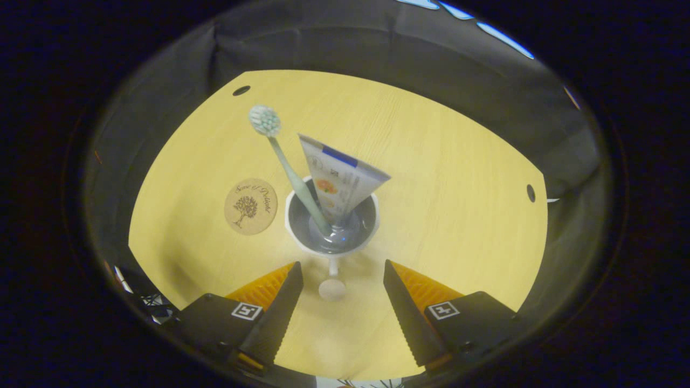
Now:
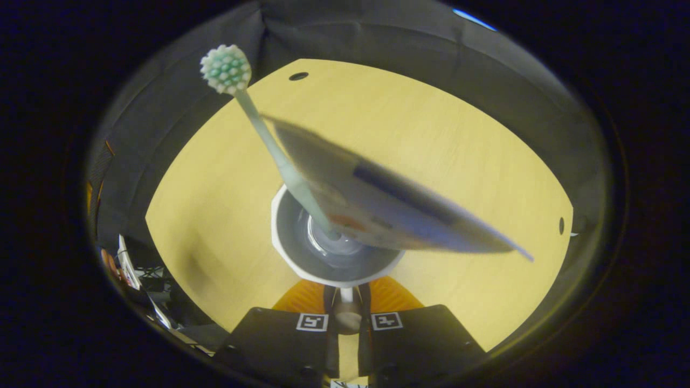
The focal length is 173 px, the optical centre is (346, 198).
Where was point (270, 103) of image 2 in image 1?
[215, 120]
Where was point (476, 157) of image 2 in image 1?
[411, 138]
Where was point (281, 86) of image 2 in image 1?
[225, 103]
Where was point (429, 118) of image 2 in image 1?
[361, 110]
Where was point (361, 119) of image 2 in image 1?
[295, 123]
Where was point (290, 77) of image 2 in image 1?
[234, 93]
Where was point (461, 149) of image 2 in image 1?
[394, 133]
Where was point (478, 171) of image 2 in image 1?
[415, 151]
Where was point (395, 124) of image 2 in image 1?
[326, 122]
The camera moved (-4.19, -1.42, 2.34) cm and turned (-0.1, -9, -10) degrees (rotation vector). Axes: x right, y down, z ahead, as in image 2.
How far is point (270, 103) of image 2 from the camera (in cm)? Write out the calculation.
In image 1: (215, 120)
Lens distortion: too large to triangulate
Estimated depth: about 27.2 cm
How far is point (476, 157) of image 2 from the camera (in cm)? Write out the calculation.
In image 1: (411, 138)
Lens distortion: too large to triangulate
Estimated depth: about 21.1 cm
